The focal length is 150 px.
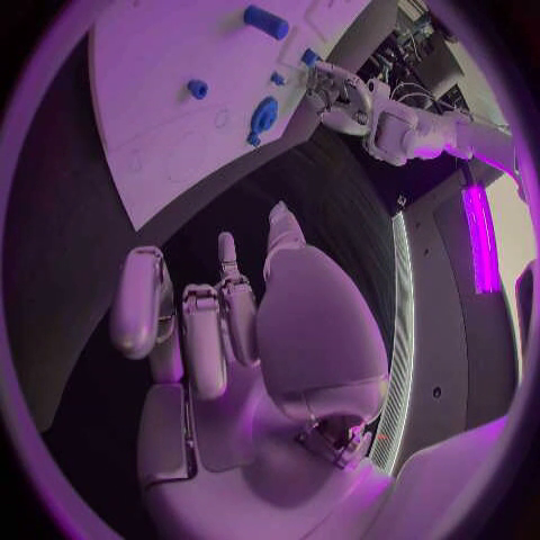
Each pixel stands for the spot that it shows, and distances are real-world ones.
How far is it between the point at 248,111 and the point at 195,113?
0.330 feet

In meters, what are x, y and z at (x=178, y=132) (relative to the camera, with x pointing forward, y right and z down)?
(0.119, -0.093, -0.117)

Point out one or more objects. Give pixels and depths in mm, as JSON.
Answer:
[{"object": "disc", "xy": [263, 116], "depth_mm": 206}]

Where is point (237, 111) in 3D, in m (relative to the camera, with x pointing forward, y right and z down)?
(0.167, -0.039, -0.178)

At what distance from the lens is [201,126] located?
0.458 feet

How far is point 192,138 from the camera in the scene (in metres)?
0.14

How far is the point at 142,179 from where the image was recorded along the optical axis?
0.12 m

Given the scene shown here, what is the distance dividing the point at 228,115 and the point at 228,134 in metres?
0.03

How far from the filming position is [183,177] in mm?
179

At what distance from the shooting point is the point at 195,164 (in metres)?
0.18

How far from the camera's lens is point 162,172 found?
0.14m

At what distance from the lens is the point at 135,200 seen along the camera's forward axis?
0.417 feet

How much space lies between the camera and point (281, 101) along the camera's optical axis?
0.726 feet
